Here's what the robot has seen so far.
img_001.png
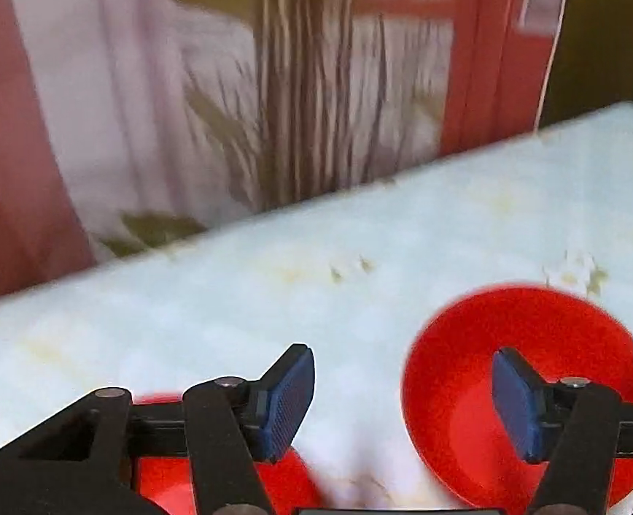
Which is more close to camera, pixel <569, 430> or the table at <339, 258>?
Pixel <569, 430>.
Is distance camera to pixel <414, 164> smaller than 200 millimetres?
No.
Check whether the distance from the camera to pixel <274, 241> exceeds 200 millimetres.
Yes.
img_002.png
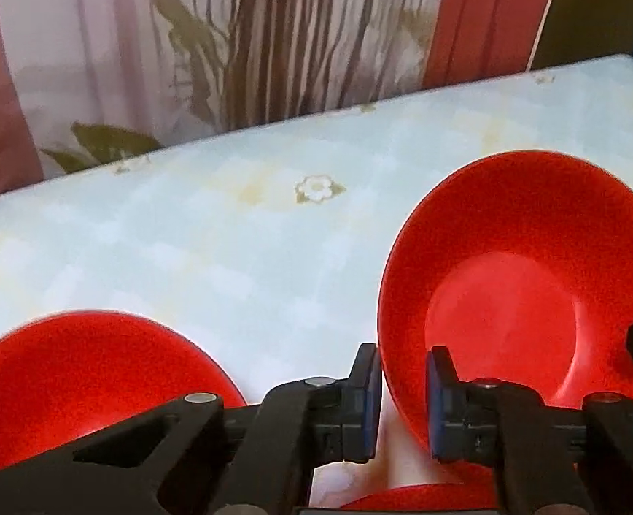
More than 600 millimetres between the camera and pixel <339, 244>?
No.
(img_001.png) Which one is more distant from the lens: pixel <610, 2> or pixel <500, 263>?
Pixel <610, 2>.
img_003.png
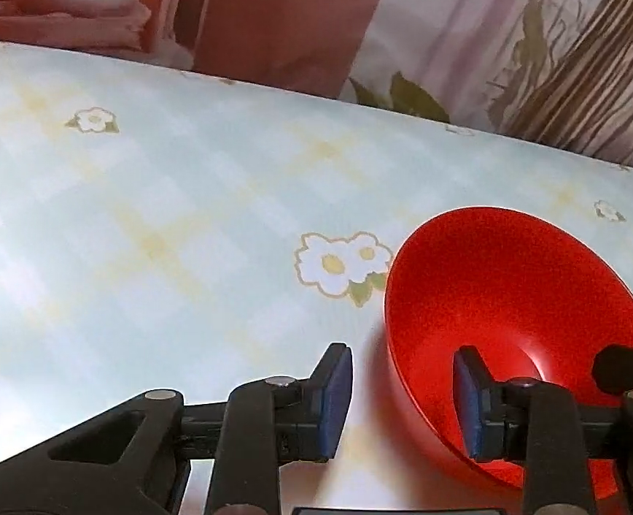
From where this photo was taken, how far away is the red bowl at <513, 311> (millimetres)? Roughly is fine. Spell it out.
Two hundred eleven millimetres.
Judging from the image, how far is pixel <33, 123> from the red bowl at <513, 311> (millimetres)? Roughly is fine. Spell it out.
Two hundred thirty-six millimetres.
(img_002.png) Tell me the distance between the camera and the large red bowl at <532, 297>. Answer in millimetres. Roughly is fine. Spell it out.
Two hundred three millimetres.
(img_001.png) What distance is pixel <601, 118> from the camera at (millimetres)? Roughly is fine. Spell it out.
Four hundred thirty-nine millimetres.
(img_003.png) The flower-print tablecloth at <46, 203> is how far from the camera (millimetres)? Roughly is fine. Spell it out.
Two hundred ten millimetres.
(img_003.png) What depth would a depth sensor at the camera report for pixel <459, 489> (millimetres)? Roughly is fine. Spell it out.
One hundred eighty-three millimetres.
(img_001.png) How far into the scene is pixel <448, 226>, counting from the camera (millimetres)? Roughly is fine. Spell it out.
Three hundred fifty-two millimetres.
